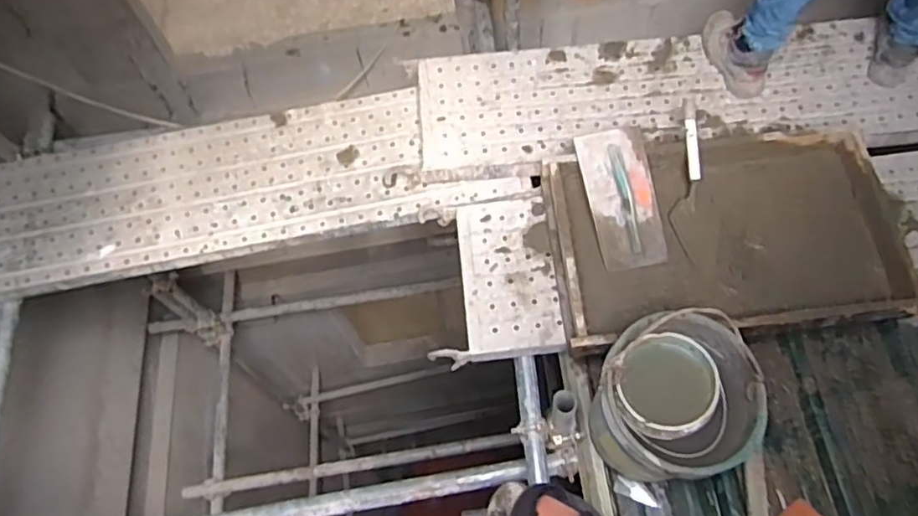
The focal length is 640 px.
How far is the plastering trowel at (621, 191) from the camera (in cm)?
153.8
